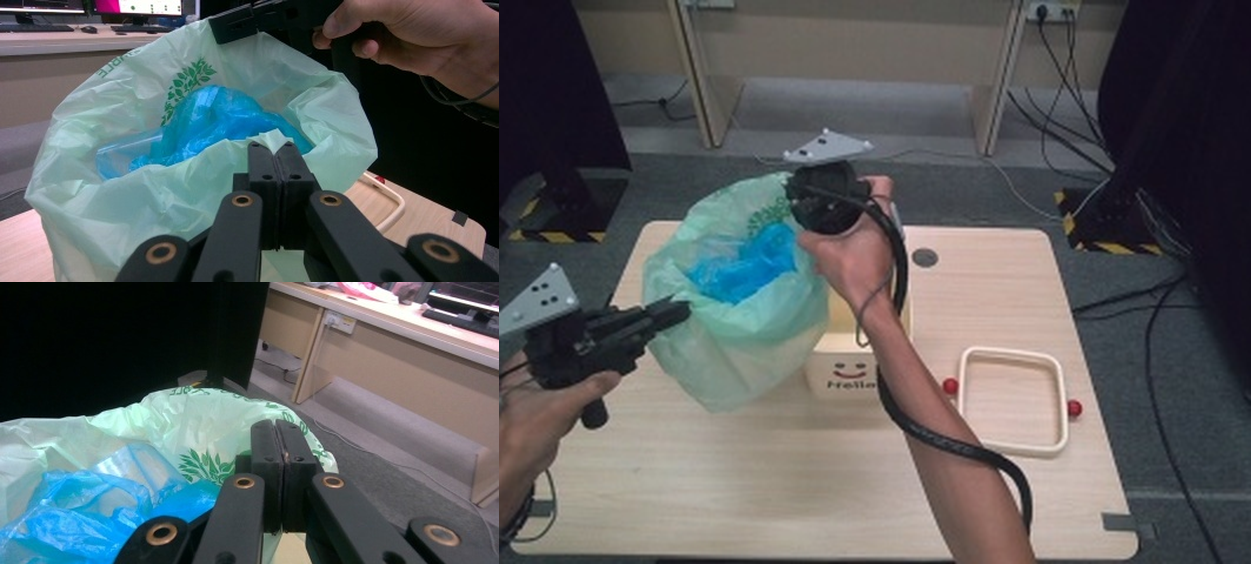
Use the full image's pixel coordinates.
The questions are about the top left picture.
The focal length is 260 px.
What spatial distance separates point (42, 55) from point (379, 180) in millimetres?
1592

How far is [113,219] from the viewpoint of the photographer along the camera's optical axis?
130mm

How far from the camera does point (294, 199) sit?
0.080 m

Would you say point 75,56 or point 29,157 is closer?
point 75,56

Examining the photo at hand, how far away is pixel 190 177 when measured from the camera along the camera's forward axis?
12.7 centimetres

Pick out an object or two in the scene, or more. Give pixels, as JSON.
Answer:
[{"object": "green bag", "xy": [118, 199]}]

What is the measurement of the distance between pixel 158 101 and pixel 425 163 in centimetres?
83.1

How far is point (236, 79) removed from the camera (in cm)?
23.4

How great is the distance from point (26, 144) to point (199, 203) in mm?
2183

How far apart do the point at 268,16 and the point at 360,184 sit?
1.664 feet

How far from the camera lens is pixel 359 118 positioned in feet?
0.541

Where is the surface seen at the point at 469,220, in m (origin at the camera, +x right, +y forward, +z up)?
(0.453, 0.524, -0.164)

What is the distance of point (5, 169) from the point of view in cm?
146.9

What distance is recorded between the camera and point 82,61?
1411 mm

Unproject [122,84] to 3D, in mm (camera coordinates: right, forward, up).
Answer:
(-104, 209, 47)

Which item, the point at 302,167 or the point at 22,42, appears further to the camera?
the point at 22,42

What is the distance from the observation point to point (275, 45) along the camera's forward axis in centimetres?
22.1

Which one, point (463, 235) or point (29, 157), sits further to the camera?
point (29, 157)
